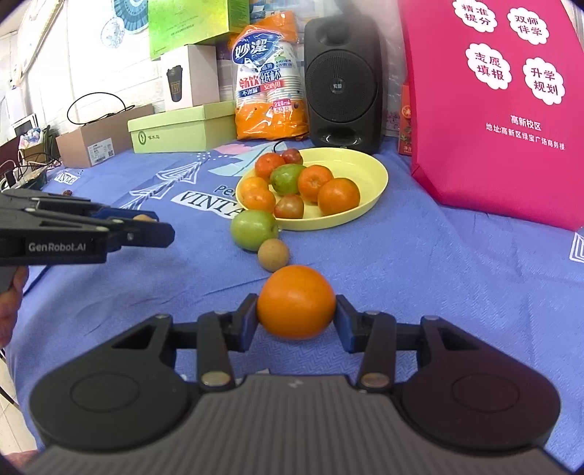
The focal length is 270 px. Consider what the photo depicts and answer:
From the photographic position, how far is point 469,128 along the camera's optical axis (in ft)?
0.818

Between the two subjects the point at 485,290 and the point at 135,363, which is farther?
the point at 485,290

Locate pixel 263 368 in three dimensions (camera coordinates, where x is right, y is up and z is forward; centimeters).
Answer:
(-1.9, -8.0, 15.0)

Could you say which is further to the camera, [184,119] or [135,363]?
[184,119]

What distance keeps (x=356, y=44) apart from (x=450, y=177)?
247mm

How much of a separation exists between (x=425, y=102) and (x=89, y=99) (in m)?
1.279

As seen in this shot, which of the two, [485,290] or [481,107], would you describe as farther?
[481,107]

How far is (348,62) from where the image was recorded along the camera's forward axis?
13.71 inches

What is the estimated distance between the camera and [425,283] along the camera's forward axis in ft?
0.633

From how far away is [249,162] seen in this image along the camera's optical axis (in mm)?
431

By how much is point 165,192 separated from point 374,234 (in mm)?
300

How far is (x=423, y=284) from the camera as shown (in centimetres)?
19.3

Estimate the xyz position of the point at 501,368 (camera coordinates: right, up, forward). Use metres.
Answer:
(0.055, -0.035, 0.050)

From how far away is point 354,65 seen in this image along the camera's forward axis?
347 millimetres

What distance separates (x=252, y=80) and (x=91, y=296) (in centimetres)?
46.5

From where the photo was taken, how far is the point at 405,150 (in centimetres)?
39.5

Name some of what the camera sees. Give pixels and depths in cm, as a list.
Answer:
- orange [296, 302]: 11.6 cm

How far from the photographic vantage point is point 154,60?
1.744 feet
